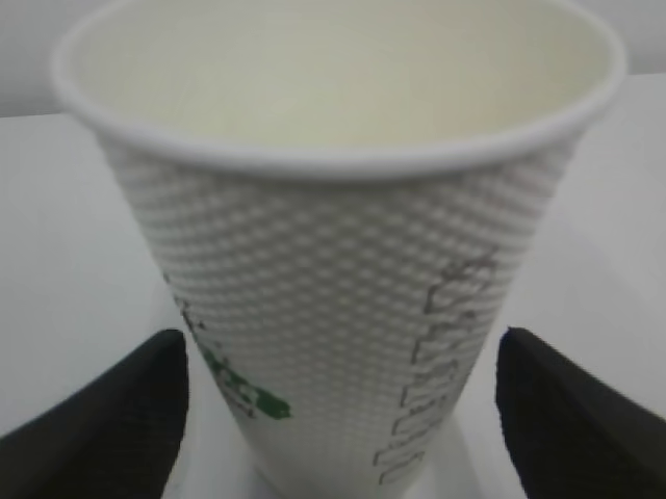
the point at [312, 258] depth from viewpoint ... 6.0 cm.
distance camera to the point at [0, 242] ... 22.3 cm.
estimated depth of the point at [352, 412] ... 9.2 cm.
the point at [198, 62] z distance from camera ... 11.1 cm.
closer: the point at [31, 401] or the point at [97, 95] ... The point at [97, 95].
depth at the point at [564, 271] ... 20.4 cm.
